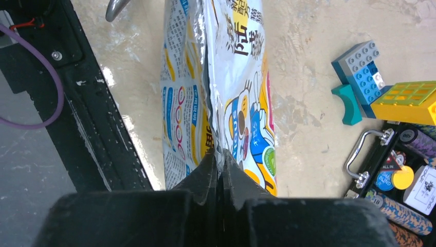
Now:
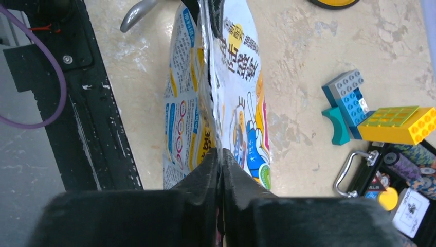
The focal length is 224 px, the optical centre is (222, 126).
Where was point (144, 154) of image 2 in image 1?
[146, 146]
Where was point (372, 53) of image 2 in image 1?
[391, 19]
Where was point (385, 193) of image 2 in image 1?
[400, 172]
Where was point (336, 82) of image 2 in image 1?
[347, 57]
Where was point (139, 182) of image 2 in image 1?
[144, 174]
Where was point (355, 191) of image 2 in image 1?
[366, 172]
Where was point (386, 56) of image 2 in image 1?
[408, 21]
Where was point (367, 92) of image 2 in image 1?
[384, 64]
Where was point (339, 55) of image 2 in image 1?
[352, 24]
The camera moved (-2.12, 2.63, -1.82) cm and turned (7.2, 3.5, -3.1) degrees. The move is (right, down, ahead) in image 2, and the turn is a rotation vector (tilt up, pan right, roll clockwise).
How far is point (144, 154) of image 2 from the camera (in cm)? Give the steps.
In image 1: (146, 146)
Lens distortion: small
Corrected for the turn = (146, 146) rotated by (-7.2, -3.5, 3.1) degrees = (127, 171)
Shift in x = 127 - 144 = -17 px
Pixels from centre = 127 - 222 = -95 px
Depth = (focal length * move right - pixels from centre * move ahead) / shift = (224 * (-2.12) - (-95) * (-1.82)) / (-17) = (-474.88 - 172.9) / (-17) = -647.78 / (-17) = 38.1 cm
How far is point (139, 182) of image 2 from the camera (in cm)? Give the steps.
In image 1: (144, 174)
Lens distortion: small
Corrected for the turn = (144, 174) rotated by (-7.2, -3.5, 3.1) degrees = (122, 201)
Shift in y = 201 - 182 = 19 px
Pixels from centre = 201 - 126 = 75 px
Depth = (focal length * move down - pixels from centre * move ahead) / shift = (224 * 2.63 - 75 * (-1.82)) / 19 = (589.12 - (-136.5)) / 19 = 725.62 / 19 = 38.2 cm
